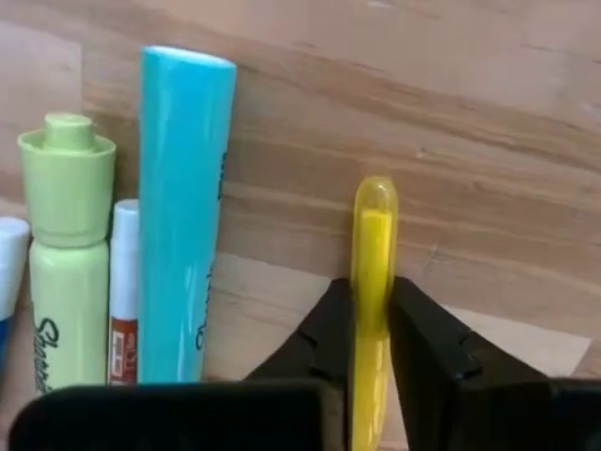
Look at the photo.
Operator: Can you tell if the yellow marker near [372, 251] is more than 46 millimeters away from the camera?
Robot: Yes.
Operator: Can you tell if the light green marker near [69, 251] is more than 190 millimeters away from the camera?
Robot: No.
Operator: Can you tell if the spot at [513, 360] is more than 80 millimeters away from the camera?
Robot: No.
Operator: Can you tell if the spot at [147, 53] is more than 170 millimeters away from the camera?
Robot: No.
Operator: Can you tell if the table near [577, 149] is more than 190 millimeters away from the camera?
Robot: No.
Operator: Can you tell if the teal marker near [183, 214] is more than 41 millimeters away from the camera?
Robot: Yes.
